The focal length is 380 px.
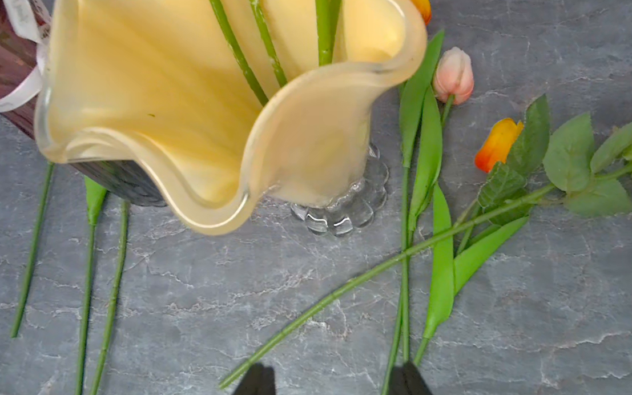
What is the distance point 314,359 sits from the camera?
31.3cm

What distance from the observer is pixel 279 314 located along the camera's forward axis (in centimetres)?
32.9

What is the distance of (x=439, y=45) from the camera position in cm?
31.5

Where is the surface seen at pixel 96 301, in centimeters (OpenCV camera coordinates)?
(-20.5, 8.9, 37.4)

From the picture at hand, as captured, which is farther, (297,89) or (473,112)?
(473,112)

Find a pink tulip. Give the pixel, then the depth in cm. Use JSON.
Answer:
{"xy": [453, 75], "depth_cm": 30.8}

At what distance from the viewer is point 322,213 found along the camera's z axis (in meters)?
0.329

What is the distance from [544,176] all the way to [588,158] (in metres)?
0.039

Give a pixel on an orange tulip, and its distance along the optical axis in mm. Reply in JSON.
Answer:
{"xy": [498, 142], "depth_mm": 284}

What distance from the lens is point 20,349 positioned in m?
0.383

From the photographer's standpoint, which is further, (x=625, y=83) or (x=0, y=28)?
(x=625, y=83)

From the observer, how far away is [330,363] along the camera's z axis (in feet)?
1.016

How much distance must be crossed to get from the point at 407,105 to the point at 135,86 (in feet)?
0.738

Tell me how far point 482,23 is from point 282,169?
30.8 centimetres

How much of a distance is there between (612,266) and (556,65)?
15.9 centimetres

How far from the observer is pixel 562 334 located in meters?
0.276

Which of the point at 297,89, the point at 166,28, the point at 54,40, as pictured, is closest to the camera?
the point at 297,89

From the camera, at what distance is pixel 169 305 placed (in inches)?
13.98

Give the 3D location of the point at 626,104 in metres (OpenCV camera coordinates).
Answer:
(0.253, -0.071, 0.300)
